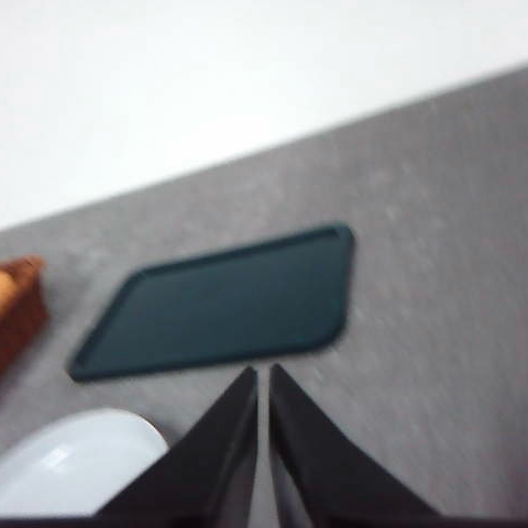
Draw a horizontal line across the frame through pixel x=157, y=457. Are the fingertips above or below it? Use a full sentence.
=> The fingertips appear above pixel x=157, y=457 in the frame.
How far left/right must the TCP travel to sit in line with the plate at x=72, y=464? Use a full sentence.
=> The left/right displacement of the plate relative to the tool tip is 13.7 cm to the left.
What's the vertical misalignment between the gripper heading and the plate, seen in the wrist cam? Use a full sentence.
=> On the wrist cam picture, the plate is away from where the fingers aim, vertically, by 19.4 cm down.
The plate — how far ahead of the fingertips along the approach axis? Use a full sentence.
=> In the pointing direction, the distance still to close between the jaws and the plate is 17.9 cm.
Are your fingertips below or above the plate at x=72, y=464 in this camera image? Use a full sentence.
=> In the camera image, the fingertips are above the plate at x=72, y=464.
